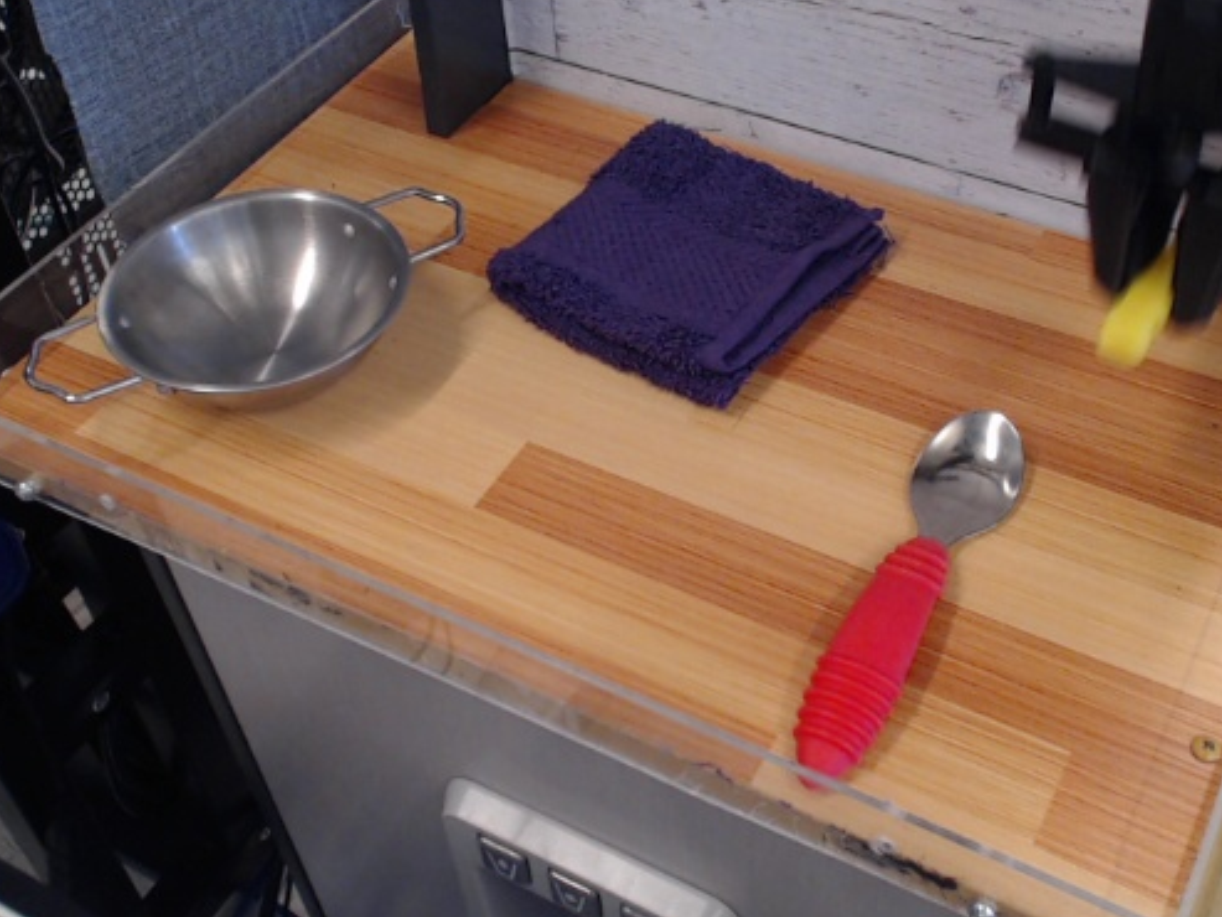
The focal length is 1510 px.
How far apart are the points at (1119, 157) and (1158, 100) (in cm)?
2.1
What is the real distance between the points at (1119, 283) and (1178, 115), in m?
0.059
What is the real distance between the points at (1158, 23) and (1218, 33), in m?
0.016
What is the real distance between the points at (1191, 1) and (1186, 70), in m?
0.019
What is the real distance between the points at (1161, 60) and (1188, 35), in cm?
1.1
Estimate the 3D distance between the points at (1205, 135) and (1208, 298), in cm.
5.0
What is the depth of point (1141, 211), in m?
0.424
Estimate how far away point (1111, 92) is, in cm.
40.2
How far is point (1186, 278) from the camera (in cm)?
41.6
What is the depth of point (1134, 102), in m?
0.398
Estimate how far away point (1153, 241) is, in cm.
44.2
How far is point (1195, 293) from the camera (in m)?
0.417
